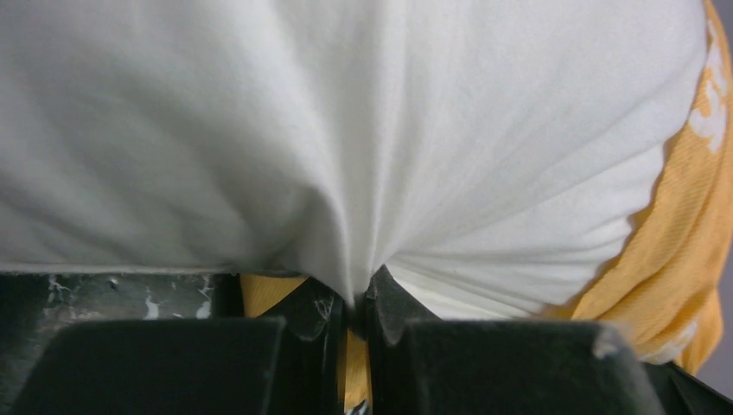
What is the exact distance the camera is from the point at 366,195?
10.6cm

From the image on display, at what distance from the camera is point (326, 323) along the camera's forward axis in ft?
0.253

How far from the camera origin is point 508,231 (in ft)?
0.476

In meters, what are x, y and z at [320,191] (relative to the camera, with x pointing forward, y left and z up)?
(0.098, 0.010, 0.005)

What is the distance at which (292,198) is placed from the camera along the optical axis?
0.098m

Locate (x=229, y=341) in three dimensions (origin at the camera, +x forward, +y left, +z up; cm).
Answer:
(3.2, 1.1, -1.1)

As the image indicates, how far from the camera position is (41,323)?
19.2 centimetres

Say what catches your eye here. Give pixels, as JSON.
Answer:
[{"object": "white pillow", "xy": [346, 130]}]

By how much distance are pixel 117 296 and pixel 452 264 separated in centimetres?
19.2

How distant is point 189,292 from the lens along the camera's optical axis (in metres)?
0.243

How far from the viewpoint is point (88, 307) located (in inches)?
8.10

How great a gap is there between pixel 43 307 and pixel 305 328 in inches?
7.74

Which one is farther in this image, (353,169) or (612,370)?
(353,169)

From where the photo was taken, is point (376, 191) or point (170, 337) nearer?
point (170, 337)

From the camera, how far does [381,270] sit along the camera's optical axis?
0.385 feet

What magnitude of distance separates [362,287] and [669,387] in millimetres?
332

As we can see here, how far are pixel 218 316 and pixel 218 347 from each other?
0.248 m

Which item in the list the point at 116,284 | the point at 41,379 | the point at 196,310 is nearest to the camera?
the point at 41,379
